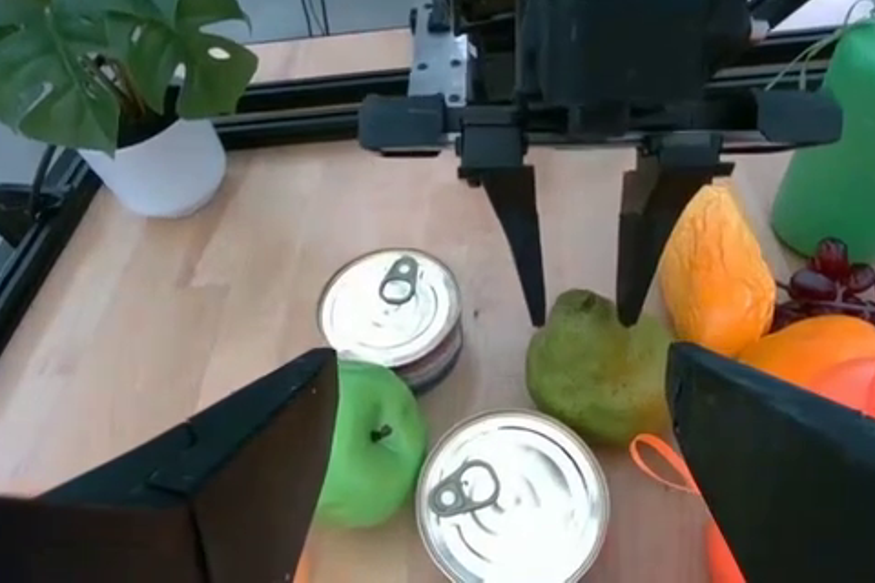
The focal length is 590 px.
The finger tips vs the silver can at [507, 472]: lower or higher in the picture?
Higher.
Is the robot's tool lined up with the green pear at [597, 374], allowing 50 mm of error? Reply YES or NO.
NO.
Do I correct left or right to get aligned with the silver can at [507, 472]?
Right.
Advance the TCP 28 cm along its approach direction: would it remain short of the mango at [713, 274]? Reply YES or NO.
NO.
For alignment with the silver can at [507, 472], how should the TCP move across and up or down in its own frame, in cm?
Right by 1.8 cm and down by 12.5 cm.
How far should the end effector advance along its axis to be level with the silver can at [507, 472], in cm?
12.0 cm.
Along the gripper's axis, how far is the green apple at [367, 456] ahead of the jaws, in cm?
11.6 cm.
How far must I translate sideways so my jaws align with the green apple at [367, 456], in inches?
Left by 1.7 in.
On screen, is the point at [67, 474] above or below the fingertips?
Below.
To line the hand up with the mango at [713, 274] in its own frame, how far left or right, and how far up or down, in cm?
Right by 13.2 cm and down by 5.7 cm.
